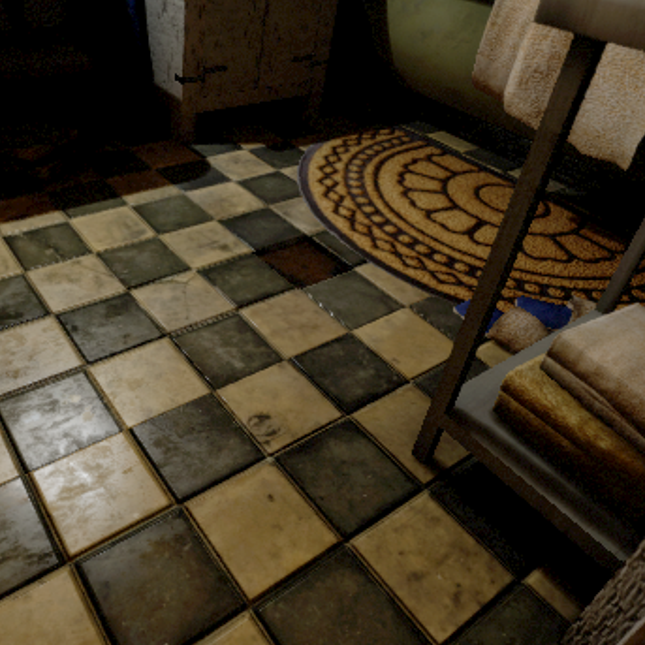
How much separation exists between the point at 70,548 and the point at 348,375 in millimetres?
712

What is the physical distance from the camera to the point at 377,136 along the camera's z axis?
2659mm

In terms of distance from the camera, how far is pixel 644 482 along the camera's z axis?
1.02 metres

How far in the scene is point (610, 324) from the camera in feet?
3.78

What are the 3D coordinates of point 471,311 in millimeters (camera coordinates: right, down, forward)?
(238, -24, 1067)

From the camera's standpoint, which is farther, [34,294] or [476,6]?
[476,6]

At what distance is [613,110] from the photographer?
1.81 m

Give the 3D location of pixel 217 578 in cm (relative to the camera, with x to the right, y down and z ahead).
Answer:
(-18, 42, 101)

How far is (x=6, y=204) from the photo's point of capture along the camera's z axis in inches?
69.4

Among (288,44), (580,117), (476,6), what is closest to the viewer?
(580,117)

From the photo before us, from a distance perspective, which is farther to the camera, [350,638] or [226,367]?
[226,367]

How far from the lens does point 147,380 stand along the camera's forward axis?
131 cm

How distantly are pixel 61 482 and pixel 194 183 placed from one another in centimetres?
127

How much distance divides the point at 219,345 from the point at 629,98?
1.33 metres

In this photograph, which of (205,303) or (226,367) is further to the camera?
(205,303)

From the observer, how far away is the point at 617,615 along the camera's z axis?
3.12 ft

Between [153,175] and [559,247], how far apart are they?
4.57 ft

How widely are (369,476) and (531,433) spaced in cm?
30

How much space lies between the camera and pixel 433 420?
4.01 ft

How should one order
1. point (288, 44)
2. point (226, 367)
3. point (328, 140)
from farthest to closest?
point (328, 140), point (288, 44), point (226, 367)

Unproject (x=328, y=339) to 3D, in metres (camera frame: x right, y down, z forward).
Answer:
(0.00, 0.04, 1.54)

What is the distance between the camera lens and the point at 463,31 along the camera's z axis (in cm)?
227

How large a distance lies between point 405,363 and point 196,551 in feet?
2.28
